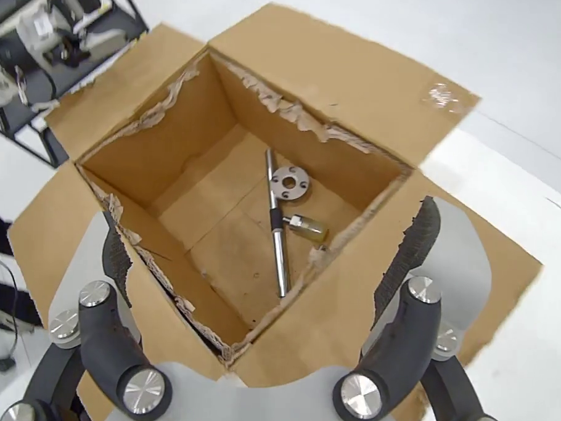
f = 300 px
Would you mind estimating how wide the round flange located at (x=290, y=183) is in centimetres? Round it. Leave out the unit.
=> 6
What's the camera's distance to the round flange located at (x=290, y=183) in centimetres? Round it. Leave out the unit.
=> 45
